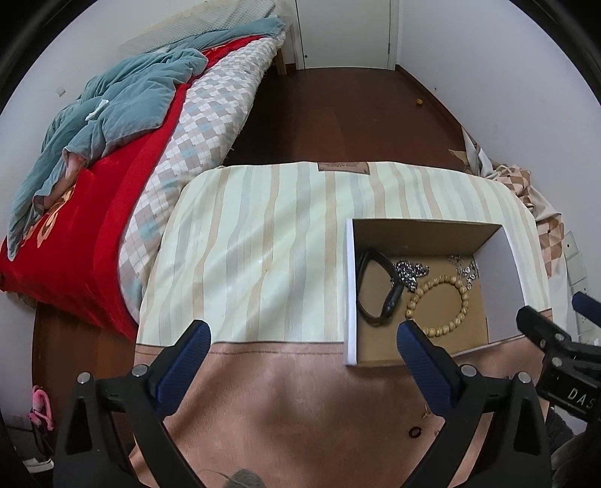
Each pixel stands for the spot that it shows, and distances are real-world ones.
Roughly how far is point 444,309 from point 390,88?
5.956ft

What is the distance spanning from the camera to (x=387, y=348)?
0.204m

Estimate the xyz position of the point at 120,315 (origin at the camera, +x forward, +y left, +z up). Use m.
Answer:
(0.263, 0.281, -0.094)

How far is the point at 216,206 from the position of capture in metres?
0.303

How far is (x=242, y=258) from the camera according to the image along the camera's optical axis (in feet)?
0.846

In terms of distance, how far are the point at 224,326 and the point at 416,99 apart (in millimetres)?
1812

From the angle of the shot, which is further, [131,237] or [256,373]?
[131,237]

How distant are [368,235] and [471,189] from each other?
9.03 inches

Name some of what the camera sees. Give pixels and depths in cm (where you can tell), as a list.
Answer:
- black smart band (376, 289)
- open cardboard box (503, 263)
- thin silver bracelet (466, 268)
- bed (113, 180): 29.5 cm
- chunky silver chain (409, 272)
- wooden bead bracelet (464, 300)

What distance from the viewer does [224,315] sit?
230 millimetres

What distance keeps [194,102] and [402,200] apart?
53.5 centimetres

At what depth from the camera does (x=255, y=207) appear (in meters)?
0.294

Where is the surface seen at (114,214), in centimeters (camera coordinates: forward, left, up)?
(25.5, 28.1, 6.0)

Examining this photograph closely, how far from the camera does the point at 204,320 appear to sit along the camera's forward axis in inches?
9.10

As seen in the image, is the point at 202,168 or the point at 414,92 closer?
the point at 202,168

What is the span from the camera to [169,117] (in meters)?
0.398

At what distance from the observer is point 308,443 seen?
0.168 metres

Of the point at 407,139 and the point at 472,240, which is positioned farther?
the point at 407,139
